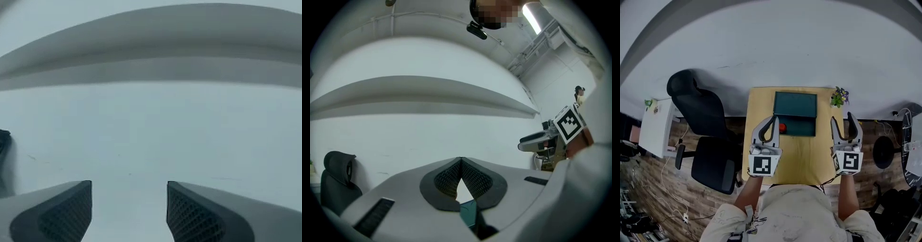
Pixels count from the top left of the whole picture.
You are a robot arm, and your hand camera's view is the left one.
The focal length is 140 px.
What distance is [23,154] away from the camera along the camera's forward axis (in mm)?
510

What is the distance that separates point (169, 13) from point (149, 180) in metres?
0.491

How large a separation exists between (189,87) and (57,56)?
636 millimetres

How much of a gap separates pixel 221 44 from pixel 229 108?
0.237 metres

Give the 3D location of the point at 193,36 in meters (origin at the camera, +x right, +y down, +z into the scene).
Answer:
(0.155, -0.285, 0.448)

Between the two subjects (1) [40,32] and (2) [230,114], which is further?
(1) [40,32]

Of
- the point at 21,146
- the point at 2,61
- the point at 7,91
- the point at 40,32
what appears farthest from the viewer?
the point at 7,91

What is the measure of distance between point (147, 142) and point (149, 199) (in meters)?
0.164

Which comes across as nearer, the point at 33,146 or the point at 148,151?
the point at 148,151

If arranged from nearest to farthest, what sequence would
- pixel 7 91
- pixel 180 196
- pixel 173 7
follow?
pixel 180 196 → pixel 173 7 → pixel 7 91

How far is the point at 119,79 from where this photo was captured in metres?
0.502

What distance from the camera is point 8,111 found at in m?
0.616

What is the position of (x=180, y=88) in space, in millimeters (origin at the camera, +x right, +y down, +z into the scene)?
(95, -103, 450)

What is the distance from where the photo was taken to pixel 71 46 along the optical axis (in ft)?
1.689

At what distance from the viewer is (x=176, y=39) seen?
18.52 inches

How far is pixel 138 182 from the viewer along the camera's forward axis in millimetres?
401

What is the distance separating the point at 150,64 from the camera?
1.616 feet

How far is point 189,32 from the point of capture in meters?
0.429

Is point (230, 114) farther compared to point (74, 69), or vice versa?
point (74, 69)

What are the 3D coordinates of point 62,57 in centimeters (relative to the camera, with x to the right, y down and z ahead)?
(-43.8, -31.9, 59.4)

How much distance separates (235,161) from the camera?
0.369 meters

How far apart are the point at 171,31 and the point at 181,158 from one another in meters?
0.404

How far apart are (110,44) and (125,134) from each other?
0.364m
